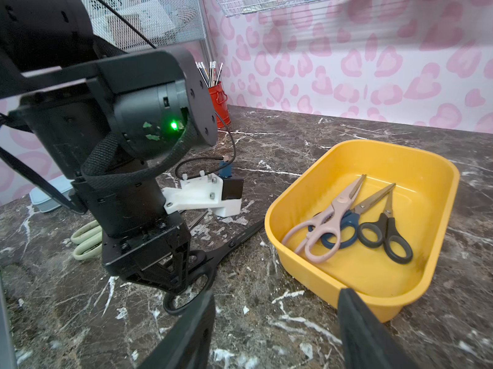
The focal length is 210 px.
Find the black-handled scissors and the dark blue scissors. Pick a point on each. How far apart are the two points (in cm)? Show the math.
Black-handled scissors: at (382, 227), depth: about 27.1 cm
Dark blue scissors: at (352, 217), depth: about 29.2 cm
Difference in the image plane: about 3.4 cm
Depth difference = 29.2 - 27.1 = 2.1 cm
Distance = sqrt(difference in the image plane^2 + depth difference^2) = sqrt(3.4^2 + 2.1^2) = 4.0 cm
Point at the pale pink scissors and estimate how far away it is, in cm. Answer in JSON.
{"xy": [325, 222], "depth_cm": 28.6}
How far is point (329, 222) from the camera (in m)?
0.27
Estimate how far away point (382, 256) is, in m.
0.25
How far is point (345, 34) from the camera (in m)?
0.53
